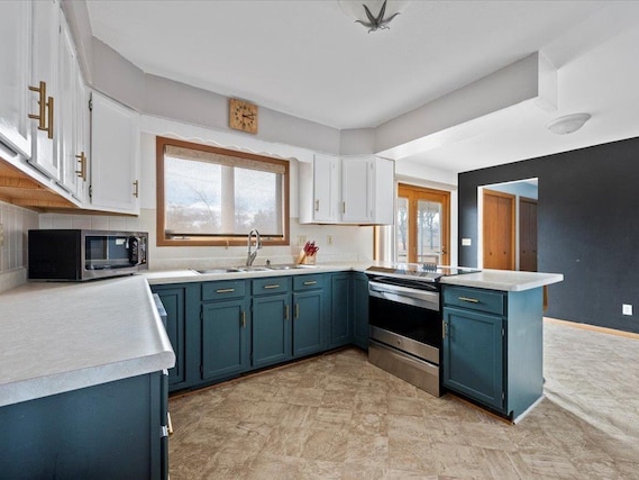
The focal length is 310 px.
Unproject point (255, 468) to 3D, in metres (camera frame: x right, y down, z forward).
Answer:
(-0.32, 1.14, 1.58)

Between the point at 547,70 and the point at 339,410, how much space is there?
2.71m

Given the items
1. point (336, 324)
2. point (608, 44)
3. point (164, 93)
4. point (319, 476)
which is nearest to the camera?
point (319, 476)

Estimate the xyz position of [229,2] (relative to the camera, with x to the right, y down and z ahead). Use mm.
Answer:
(-480, -1282, 1712)

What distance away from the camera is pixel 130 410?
738 mm

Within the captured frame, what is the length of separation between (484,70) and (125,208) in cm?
278

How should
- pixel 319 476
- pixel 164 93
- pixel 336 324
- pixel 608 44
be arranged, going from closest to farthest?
1. pixel 319 476
2. pixel 608 44
3. pixel 164 93
4. pixel 336 324

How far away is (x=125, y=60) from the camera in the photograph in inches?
88.4

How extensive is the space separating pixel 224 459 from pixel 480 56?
2.89m

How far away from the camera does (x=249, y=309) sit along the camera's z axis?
8.28 feet

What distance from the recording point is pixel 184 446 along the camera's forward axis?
1742 millimetres

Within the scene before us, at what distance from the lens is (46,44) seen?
3.76ft

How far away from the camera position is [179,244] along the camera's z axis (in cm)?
287

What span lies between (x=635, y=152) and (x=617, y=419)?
318 cm

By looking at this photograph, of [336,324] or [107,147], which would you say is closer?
[107,147]

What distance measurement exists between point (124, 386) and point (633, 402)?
3.05 metres

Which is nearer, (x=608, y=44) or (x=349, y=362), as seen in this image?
(x=608, y=44)

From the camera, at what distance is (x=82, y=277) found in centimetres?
197

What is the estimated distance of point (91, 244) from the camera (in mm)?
2059

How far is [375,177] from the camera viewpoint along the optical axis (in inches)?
136

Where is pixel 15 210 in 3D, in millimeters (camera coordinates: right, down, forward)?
(-1735, -167, 1880)

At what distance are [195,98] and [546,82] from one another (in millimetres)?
2625

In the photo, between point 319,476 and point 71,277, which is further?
point 71,277
